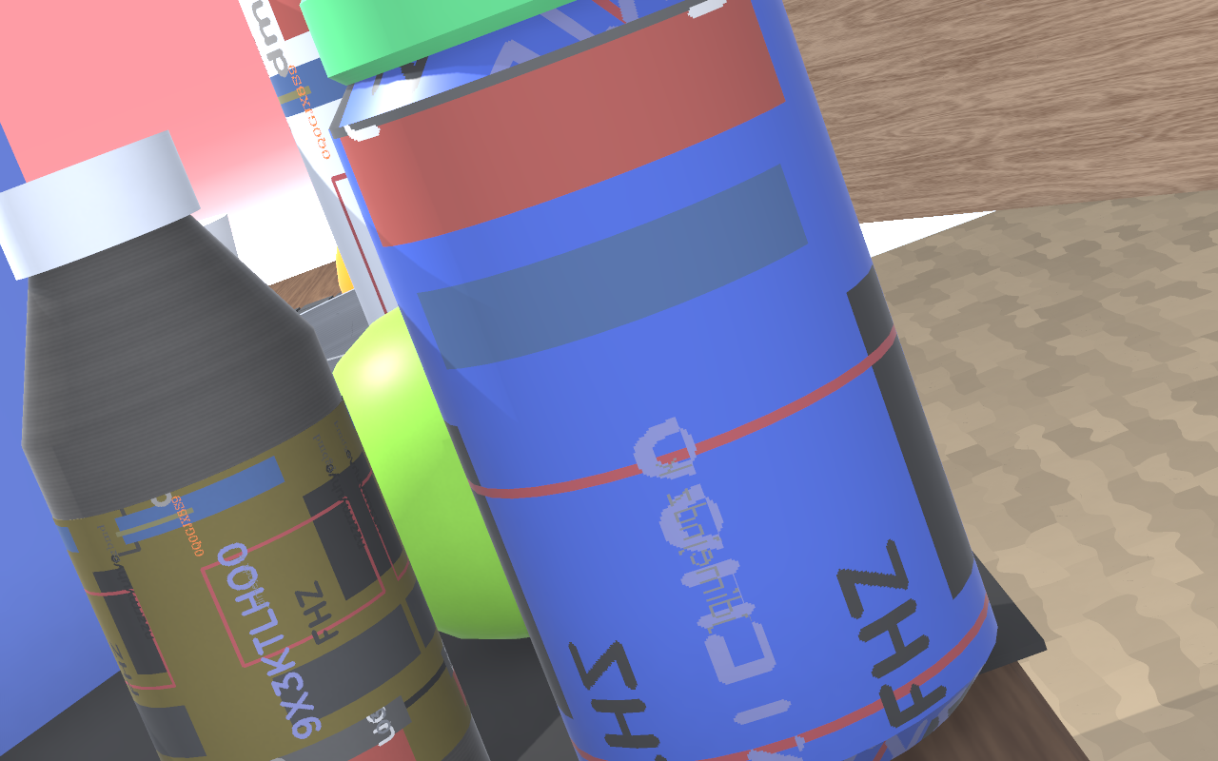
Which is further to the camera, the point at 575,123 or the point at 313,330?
the point at 313,330

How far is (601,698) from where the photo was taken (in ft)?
0.919

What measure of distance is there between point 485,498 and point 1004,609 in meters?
0.093

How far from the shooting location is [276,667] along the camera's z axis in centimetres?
28.8

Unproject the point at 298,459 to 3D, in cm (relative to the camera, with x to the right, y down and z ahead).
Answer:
(-4.7, 1.2, 28.9)

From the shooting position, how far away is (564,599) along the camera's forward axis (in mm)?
277

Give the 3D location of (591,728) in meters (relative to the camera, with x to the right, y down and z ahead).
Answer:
(-0.003, 0.052, 0.286)

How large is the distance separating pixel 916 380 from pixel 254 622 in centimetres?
344.9

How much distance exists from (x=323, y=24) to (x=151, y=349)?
0.178 feet

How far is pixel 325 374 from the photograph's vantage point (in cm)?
30.1

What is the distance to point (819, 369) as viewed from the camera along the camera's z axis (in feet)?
0.874

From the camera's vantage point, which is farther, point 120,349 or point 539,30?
point 120,349

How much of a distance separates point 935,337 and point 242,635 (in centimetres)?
373.0

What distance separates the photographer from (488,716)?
0.358m

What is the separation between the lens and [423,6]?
255mm

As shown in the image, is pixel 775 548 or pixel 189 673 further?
pixel 189 673

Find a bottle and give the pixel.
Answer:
(215, 485)

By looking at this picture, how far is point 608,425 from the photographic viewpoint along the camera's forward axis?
0.860ft
